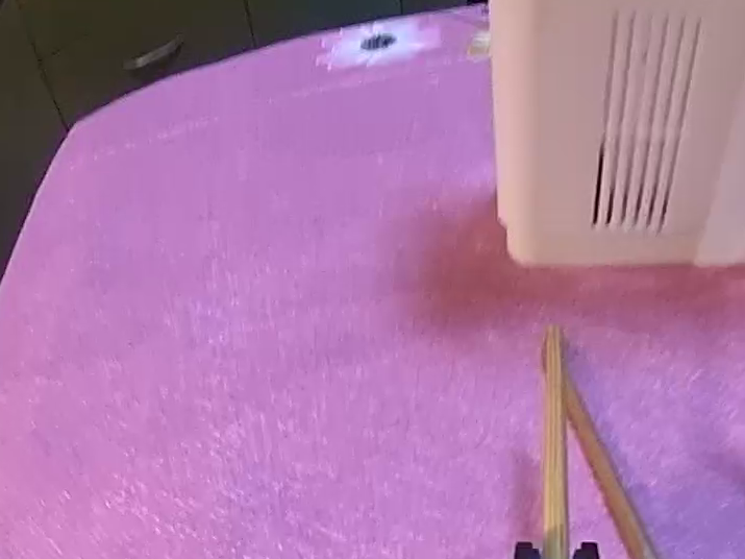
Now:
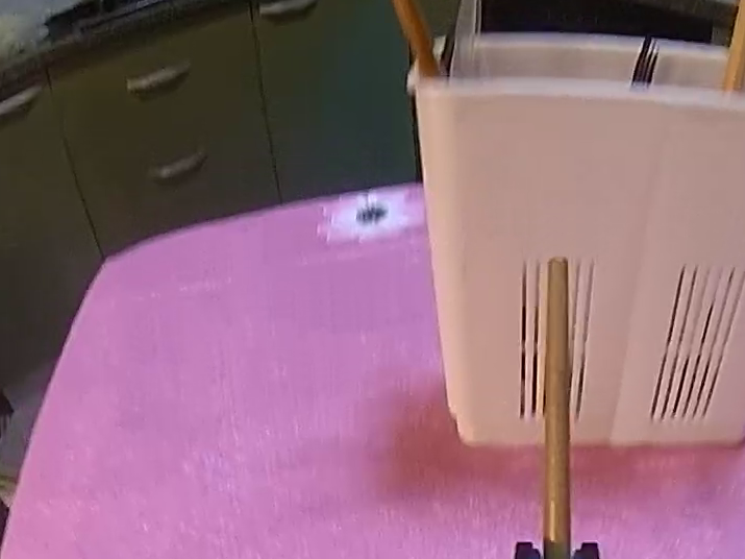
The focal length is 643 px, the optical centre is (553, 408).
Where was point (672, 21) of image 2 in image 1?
out of view
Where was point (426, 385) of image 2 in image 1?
[463, 203]
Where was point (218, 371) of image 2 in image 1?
[205, 211]
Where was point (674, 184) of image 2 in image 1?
out of view
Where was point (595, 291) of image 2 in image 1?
[700, 57]
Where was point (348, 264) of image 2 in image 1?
[355, 90]
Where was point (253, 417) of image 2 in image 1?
[249, 255]
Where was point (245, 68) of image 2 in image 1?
out of view
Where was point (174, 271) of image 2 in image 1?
[152, 120]
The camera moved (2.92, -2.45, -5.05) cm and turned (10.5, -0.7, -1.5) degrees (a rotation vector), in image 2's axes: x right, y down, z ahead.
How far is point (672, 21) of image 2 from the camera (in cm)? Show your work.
In image 1: out of view, so can't triangulate
Depth by eye ≈ 86.3 cm
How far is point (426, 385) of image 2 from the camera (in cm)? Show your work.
In image 1: (463, 203)
Lens distortion: too large to triangulate
Depth by eye ≈ 30.3 cm
